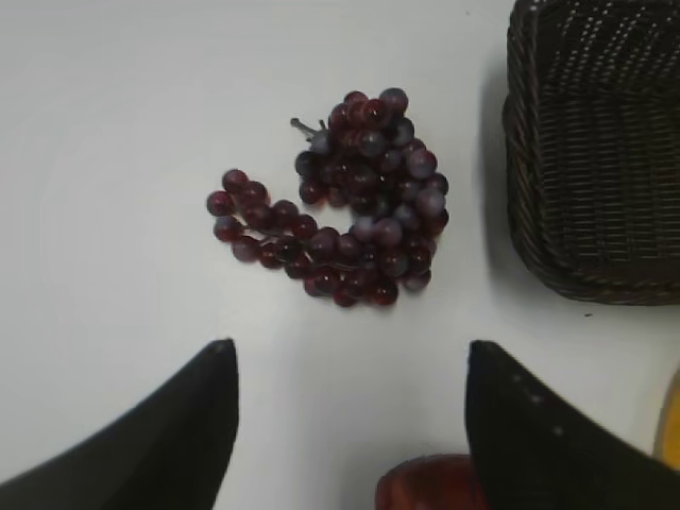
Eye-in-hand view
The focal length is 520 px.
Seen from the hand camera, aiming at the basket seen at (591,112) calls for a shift up.
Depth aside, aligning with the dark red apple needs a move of 47 millimetres to the right and 142 millimetres down.
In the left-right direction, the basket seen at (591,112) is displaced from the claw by 160 millimetres to the right.
